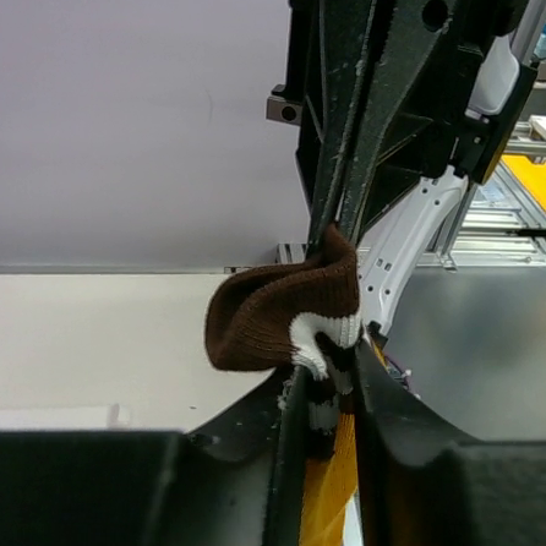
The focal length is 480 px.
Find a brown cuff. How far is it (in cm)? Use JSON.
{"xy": [265, 318], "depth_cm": 11.9}
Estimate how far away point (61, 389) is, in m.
0.563
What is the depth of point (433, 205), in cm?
49.3
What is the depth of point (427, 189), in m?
0.492
